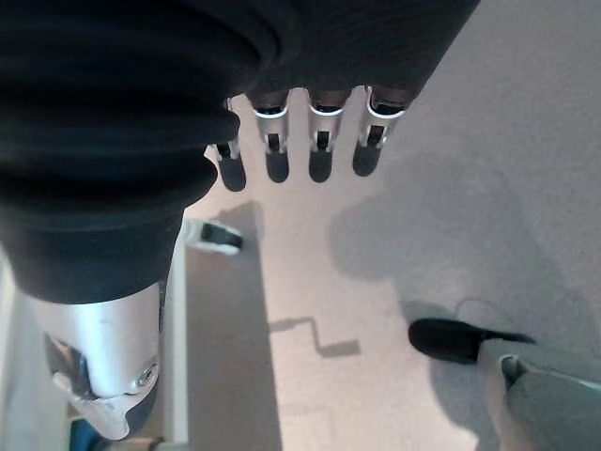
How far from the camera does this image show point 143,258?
9.2 centimetres

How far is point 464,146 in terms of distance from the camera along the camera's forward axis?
59.9 centimetres

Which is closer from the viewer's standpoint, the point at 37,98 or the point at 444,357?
the point at 37,98

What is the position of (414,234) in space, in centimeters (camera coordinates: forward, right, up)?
(59.9, 26.0, 0.8)

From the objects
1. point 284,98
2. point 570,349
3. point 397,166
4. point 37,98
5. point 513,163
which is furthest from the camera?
point 397,166

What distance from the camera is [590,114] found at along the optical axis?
51.2cm

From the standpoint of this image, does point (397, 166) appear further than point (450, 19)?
Yes

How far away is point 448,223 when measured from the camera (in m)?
0.57

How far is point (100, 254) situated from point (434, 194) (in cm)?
63.5

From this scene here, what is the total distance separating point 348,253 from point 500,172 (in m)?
0.32

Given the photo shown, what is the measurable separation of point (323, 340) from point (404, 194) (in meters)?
0.36

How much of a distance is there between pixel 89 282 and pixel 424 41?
0.358 feet

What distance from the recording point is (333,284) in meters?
0.65

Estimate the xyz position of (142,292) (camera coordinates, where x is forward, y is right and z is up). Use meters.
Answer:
(0.098, -0.048, -0.018)

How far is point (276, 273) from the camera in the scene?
0.73 m

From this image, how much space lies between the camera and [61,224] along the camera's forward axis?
0.06 metres

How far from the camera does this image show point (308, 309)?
2.164 ft

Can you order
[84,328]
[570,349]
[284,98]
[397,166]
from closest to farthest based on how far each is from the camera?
1. [84,328]
2. [284,98]
3. [570,349]
4. [397,166]

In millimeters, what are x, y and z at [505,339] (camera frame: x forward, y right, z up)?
(485, 361, -167)

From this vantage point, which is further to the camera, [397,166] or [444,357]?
[397,166]

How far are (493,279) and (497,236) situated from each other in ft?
0.26

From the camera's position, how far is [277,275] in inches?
28.51

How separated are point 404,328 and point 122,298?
56.2 centimetres
